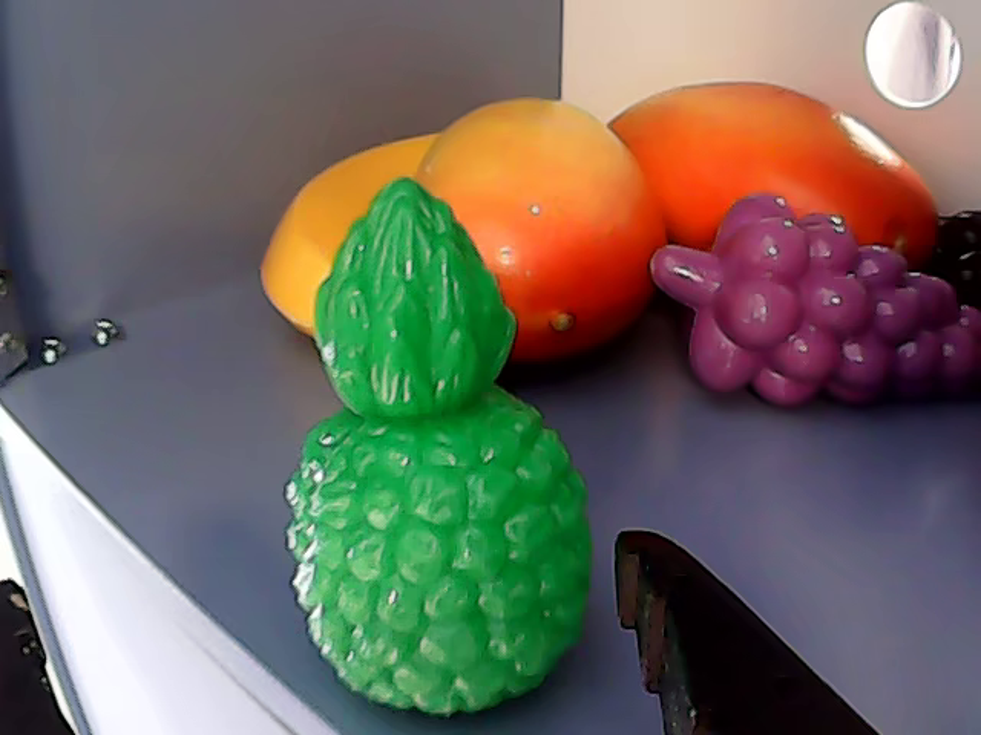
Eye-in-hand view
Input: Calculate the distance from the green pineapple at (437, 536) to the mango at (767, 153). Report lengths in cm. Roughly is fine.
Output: 18 centimetres.
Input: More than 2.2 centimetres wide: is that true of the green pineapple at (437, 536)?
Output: Yes.
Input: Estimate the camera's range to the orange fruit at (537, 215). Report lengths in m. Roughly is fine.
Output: 0.22 metres.
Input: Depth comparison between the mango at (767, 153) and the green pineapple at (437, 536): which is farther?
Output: The mango.
